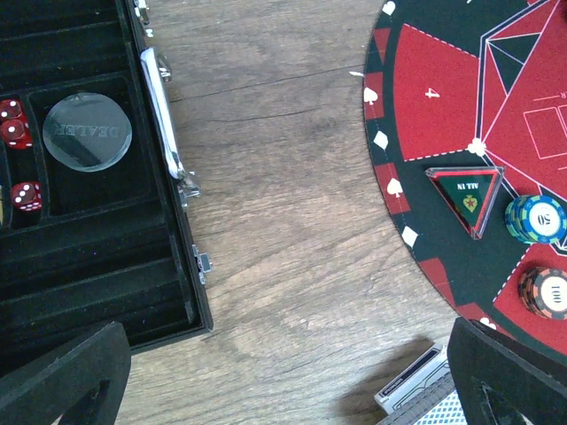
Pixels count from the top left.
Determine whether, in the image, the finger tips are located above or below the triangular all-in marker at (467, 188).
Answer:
below
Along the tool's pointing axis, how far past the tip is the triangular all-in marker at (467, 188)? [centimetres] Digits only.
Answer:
20.1
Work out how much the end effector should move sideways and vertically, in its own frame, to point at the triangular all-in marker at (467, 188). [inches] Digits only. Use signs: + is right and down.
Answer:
+5.9, +1.2
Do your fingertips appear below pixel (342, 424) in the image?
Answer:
no
